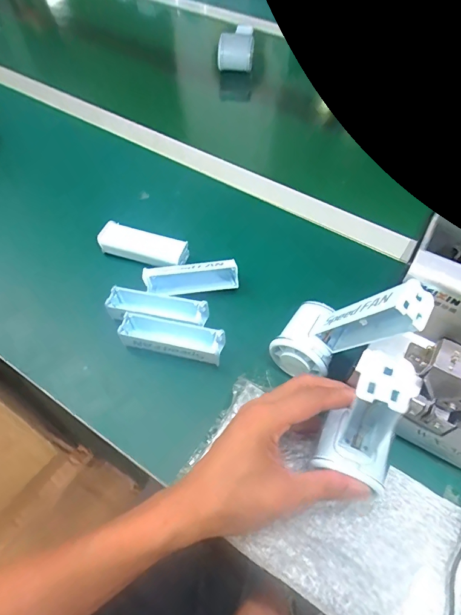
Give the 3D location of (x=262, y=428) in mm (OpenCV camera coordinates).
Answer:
(23, 86, 273)

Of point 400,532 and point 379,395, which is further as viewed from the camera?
point 400,532

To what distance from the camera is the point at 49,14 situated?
142.0 centimetres

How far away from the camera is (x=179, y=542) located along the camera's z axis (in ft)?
0.874

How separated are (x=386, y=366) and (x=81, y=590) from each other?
0.846 feet

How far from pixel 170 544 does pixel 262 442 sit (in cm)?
9.5

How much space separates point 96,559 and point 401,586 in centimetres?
22.4

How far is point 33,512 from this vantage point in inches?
23.50

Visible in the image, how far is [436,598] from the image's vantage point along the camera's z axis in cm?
28.3

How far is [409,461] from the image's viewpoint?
33.5cm

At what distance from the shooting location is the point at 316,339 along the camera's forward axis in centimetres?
33.7

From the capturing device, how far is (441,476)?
32.9cm

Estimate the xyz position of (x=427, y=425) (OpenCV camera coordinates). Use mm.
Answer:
(154, 92, 299)

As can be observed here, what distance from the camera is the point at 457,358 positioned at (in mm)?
275

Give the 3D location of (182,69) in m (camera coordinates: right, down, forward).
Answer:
(-0.232, -1.145, 1.848)

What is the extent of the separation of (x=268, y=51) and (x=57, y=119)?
113.4cm

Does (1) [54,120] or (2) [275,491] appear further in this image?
(1) [54,120]

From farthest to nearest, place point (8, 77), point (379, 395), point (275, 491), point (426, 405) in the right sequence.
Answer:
point (8, 77) → point (426, 405) → point (275, 491) → point (379, 395)

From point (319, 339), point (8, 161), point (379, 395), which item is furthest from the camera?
point (8, 161)

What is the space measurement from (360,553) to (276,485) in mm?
102

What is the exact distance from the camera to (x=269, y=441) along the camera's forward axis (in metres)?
0.270

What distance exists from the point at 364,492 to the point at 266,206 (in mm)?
519

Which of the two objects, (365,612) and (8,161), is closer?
(365,612)
